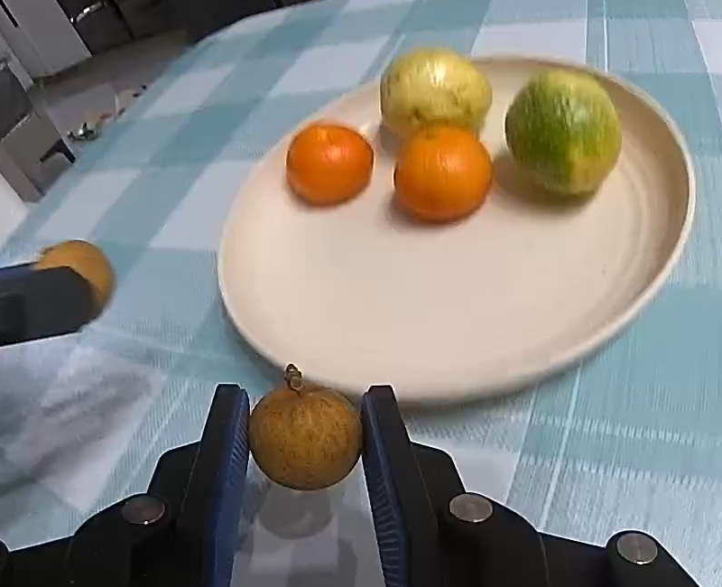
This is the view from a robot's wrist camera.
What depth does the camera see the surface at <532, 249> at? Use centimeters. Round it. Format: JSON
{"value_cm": 21}

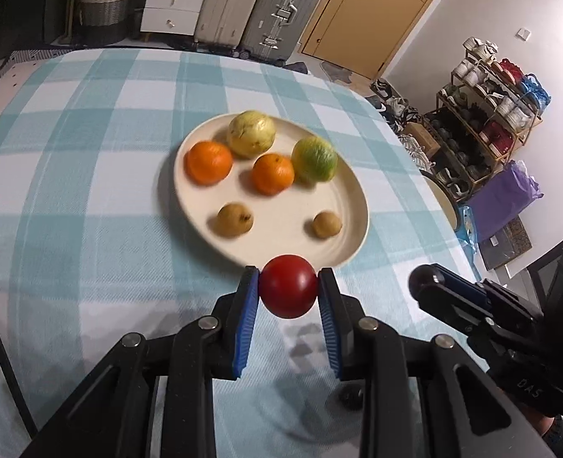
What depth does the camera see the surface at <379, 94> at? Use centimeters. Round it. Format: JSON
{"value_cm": 188}

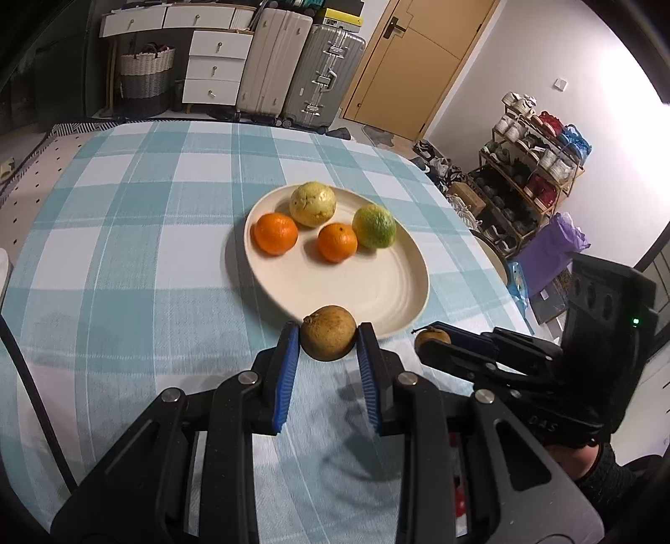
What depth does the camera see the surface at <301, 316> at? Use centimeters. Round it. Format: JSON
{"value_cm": 19}

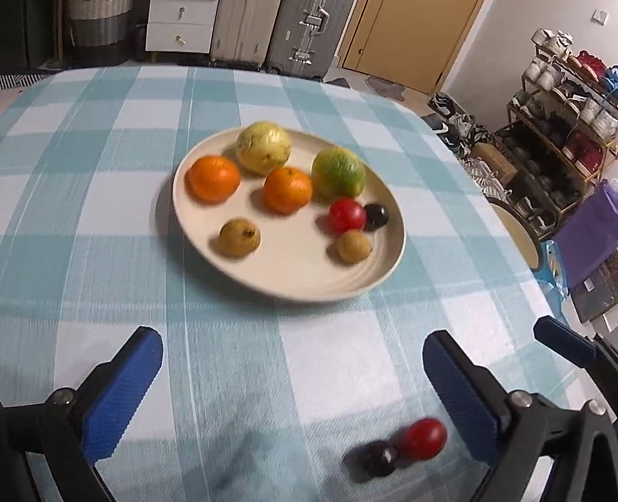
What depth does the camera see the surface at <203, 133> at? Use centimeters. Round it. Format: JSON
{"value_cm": 31}

